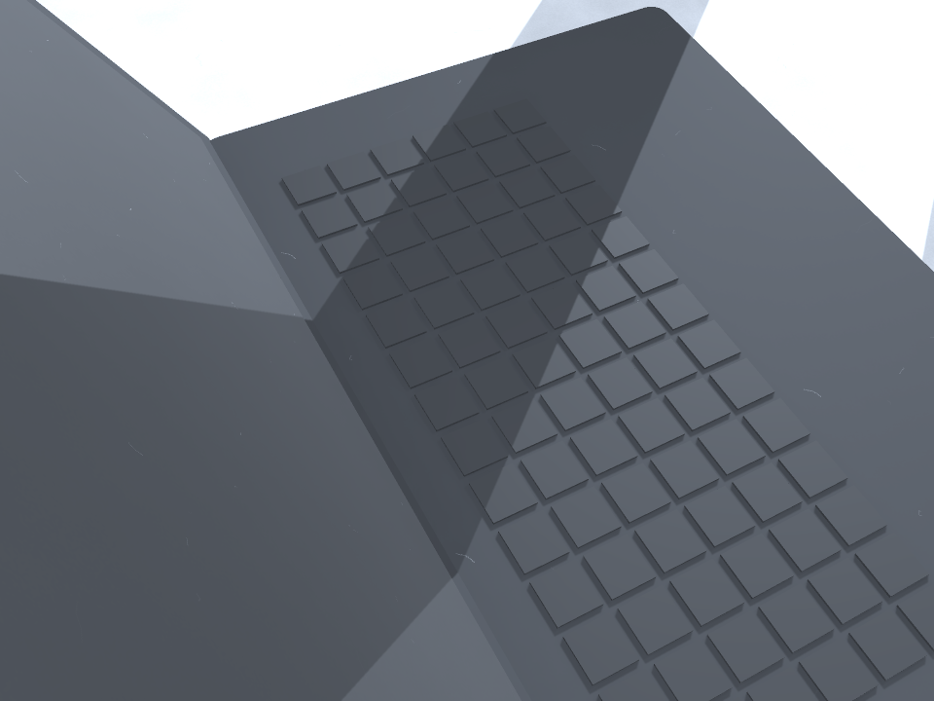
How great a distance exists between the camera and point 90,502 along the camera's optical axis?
0.176 m

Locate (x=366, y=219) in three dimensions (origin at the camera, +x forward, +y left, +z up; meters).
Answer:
(0.404, 0.038, 0.050)

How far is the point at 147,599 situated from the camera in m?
0.171

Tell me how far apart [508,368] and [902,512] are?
0.444 ft

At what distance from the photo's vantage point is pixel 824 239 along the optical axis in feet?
1.352

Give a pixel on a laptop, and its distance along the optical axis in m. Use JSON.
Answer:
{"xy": [454, 390], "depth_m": 0.359}

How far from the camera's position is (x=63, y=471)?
0.175 m

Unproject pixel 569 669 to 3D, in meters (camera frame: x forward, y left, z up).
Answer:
(0.304, -0.029, -0.091)

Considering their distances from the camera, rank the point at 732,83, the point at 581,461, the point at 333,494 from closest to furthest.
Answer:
the point at 333,494
the point at 581,461
the point at 732,83

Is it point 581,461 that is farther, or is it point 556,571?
point 581,461

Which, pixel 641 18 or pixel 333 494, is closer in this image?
pixel 333 494

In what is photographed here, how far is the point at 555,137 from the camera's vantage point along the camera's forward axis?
1.436 feet

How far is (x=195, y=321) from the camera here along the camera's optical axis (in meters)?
0.273

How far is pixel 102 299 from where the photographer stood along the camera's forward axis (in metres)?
0.234

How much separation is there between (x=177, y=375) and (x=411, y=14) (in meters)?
0.312

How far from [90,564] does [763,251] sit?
1.000 feet

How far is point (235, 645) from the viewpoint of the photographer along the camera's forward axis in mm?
184

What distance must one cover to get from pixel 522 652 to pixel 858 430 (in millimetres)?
140
